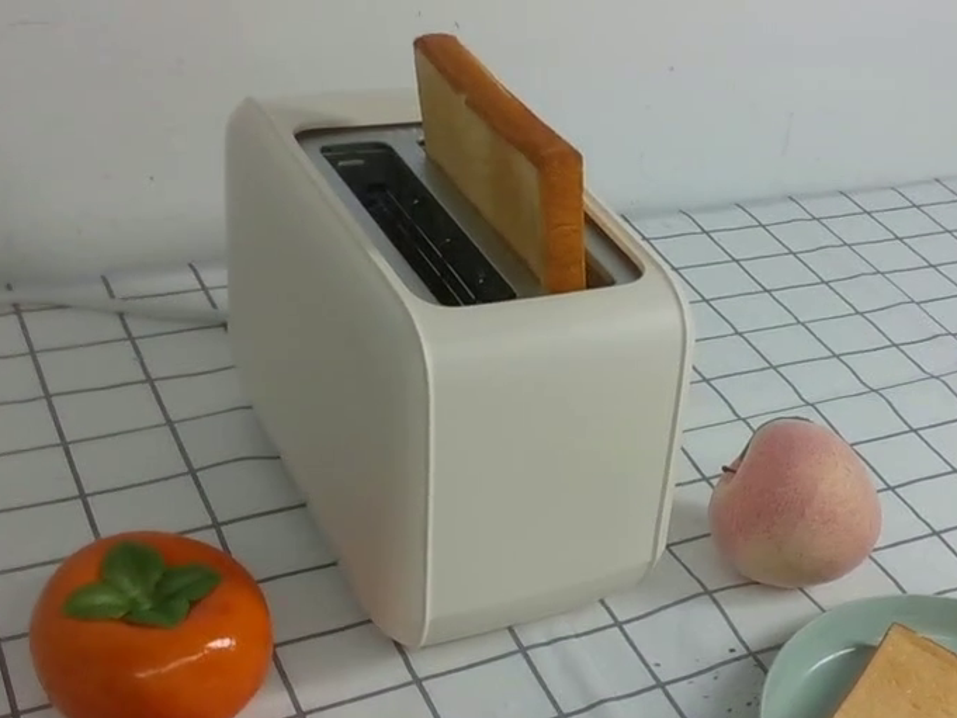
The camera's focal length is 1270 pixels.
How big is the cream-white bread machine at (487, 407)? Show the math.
True size: about 24.4 cm
Endpoints: (374, 93), (560, 610)
Apparent size = sqrt((560 - 374)^2 + (610 - 93)^2) = 549 px
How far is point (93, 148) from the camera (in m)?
0.690
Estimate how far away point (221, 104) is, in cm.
71.1
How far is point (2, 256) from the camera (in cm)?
70.2
